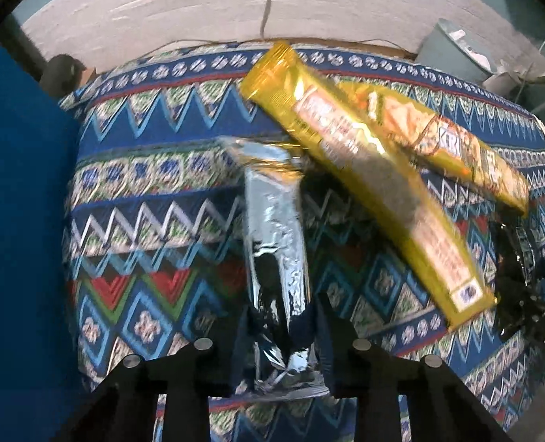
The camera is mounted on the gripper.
1. What's the camera's distance to the crinkled silver foil snack packet at [274, 223] (mm)? Tell me briefly.
About 106 millimetres.
2. How far away from the viewer does the spot at pixel [88, 293] sit (mm)? Tell me briefly.
I'd estimate 101 millimetres.
3. Give the depth of the spot at pixel [266, 348] relative to the camera. Answer in mm. Tell me briefly.
98 millimetres from the camera.
4. Distance of the spot at pixel [144, 117] from the lens (mm)? Tell me briefly.
The spot at pixel [144, 117] sits about 131 millimetres away.
5. Estimate the camera's range to the spot at pixel [139, 80]. Answer in mm. Tell me briefly.
It's roughly 132 millimetres from the lens.
6. quick check: the spot at pixel [480, 251] or the spot at pixel [210, 193] closer to cam? Tell me briefly.
Should be the spot at pixel [210, 193].
